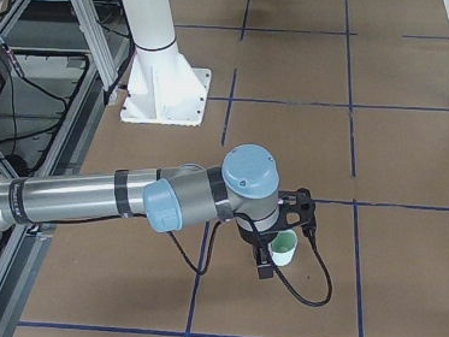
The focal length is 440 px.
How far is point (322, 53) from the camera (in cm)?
163.1
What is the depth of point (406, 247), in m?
1.158
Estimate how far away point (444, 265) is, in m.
1.128
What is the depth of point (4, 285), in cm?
194.3
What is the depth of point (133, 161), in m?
1.326
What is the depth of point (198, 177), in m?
0.631
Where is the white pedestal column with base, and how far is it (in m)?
(165, 88), 1.383 m
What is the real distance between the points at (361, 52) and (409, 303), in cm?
98.7
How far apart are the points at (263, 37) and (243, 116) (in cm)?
43.4
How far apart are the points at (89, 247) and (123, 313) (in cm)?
21.5
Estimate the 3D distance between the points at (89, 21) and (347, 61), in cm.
86.1
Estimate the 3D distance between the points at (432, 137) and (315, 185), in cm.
42.3
